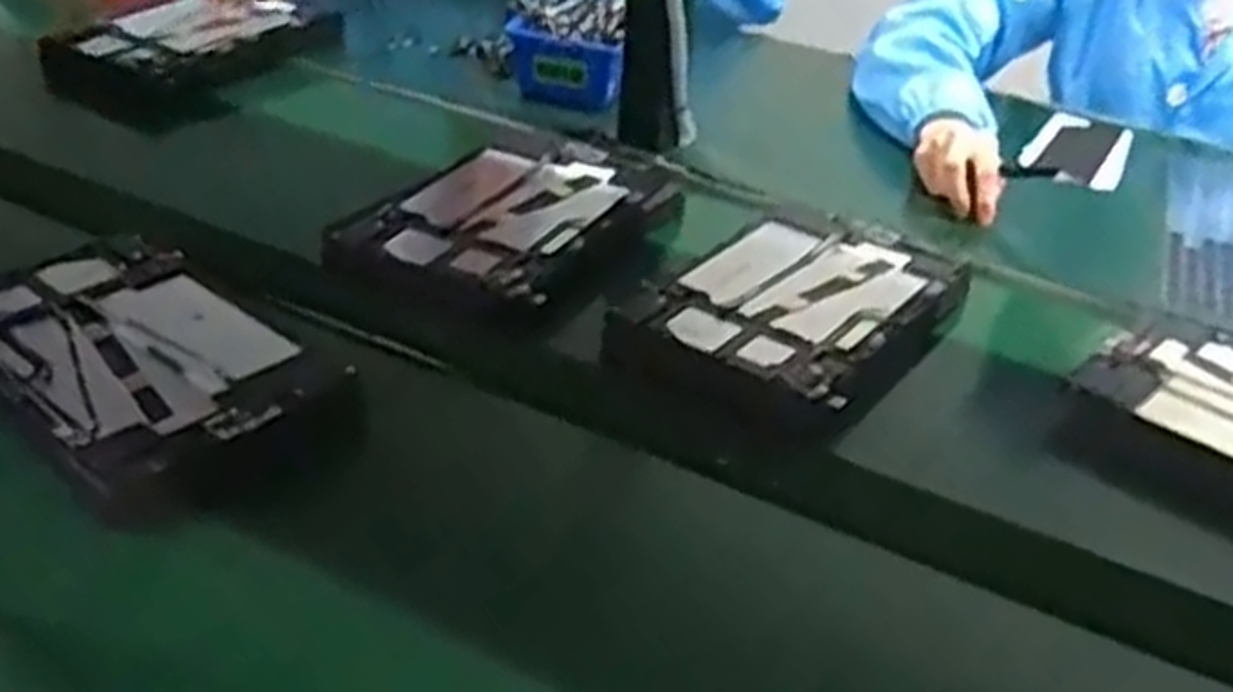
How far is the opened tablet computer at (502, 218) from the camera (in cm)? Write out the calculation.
Opposite edges: (323, 258), (682, 194)
Physical size ≈ 26.8 cm
Apparent size = √((682 − 323)² + (258 − 194)²) = 365 px
Focal length ≈ 1250 px
Distance from the camera = focal length × physical size / apparent size = 1250 × 26.8 / 365 = 91.8 cm
